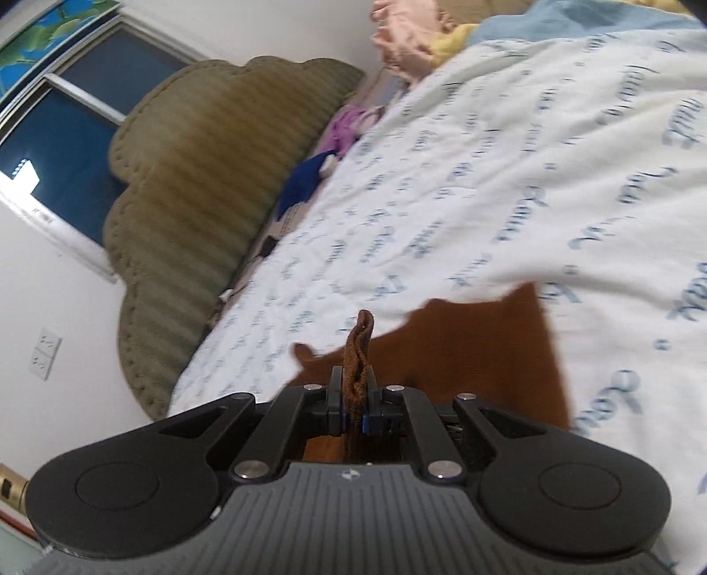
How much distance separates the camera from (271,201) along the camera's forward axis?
129.9cm

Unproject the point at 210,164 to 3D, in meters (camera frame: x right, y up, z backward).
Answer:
(-0.559, 0.525, -1.158)

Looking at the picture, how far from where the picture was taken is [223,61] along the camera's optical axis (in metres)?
1.235

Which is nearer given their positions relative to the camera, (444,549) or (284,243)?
(444,549)

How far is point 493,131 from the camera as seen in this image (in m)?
0.265

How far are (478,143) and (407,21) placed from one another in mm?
583

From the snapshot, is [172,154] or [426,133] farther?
[172,154]

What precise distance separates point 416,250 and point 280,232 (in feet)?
2.451

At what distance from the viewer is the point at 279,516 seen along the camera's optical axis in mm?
44

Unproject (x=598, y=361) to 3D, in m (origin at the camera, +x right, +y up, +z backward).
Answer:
(0.109, -0.029, -0.112)

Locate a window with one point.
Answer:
[65, 133]

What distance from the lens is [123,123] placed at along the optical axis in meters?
0.961

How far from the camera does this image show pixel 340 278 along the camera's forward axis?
349mm

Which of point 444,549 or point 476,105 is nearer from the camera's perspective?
point 444,549

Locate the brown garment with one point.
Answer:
(478, 354)

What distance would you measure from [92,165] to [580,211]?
1508mm

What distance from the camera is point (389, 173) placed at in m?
0.396

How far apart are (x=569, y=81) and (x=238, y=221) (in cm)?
120.4

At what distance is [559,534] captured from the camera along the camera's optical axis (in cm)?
3.4
